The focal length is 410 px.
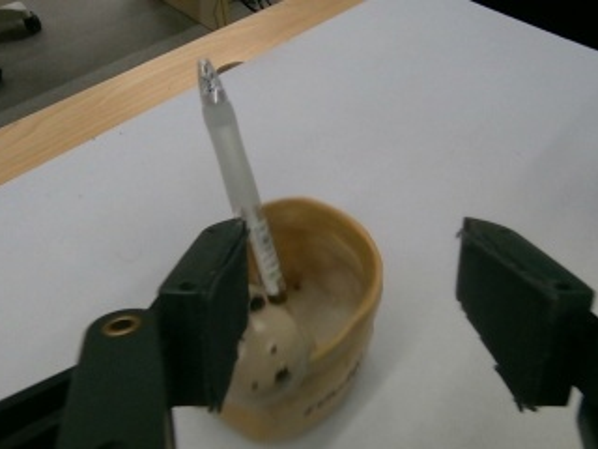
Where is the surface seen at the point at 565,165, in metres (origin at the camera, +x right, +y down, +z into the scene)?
(0.193, -0.043, 0.287)

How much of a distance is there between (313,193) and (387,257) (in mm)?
67

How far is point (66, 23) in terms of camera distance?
64.93 inches

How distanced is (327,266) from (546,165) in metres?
0.202

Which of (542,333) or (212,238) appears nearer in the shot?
(542,333)

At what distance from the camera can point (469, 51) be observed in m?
0.377

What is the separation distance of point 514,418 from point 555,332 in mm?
152

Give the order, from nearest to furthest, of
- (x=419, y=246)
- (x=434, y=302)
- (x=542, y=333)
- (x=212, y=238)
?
(x=542, y=333)
(x=212, y=238)
(x=434, y=302)
(x=419, y=246)

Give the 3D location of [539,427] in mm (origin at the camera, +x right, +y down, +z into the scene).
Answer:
(112, 95, 185)

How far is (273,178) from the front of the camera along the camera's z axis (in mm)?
284

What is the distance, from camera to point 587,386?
6.7 cm

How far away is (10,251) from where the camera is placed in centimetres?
25.2

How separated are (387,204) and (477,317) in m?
0.182

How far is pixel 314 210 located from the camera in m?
0.168

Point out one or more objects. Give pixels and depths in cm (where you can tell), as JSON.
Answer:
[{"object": "pen", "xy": [236, 191]}, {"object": "cup", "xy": [326, 309], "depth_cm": 21.1}]

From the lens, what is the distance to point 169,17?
1.666 m

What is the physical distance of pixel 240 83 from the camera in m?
0.352

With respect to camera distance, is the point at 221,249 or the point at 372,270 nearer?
the point at 221,249
